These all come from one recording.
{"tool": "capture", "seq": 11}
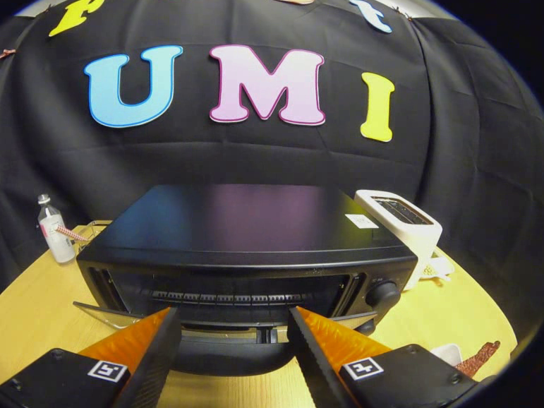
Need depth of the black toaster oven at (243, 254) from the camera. 178 mm
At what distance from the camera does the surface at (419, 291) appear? 378 mm
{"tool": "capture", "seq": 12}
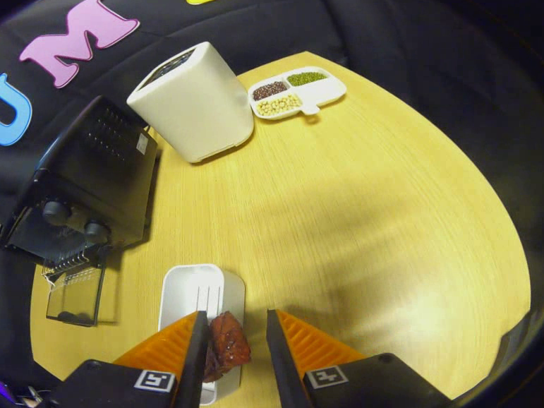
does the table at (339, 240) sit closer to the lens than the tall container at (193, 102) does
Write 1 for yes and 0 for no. 1
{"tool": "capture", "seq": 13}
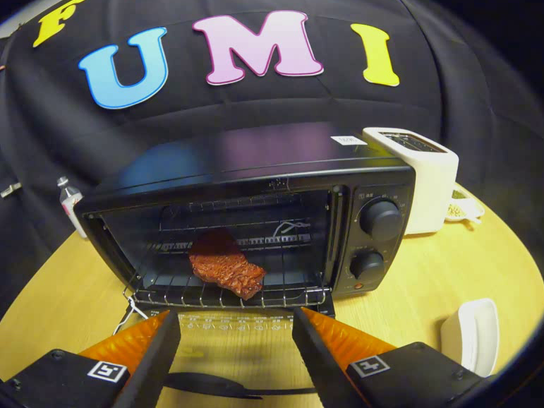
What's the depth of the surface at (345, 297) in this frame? 268 mm
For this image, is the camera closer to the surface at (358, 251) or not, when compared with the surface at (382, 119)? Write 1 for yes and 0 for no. 1
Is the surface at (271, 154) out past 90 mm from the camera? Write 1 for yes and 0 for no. 1
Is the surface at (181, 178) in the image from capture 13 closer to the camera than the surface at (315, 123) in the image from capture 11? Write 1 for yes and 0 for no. 1
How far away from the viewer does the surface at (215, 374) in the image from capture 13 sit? 177 mm
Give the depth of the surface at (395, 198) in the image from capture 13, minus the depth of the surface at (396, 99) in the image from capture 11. -543 mm
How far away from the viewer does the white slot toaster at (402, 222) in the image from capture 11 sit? 344 mm
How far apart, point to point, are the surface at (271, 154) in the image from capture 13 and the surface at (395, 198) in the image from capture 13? 121 mm
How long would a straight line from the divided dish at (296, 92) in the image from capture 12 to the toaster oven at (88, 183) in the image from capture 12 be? 339 mm
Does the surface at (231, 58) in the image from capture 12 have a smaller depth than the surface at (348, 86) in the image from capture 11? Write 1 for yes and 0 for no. 1
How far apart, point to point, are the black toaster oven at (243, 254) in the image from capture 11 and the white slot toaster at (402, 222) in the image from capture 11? 295 mm
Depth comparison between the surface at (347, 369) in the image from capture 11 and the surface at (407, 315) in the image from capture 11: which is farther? the surface at (407, 315) in the image from capture 11
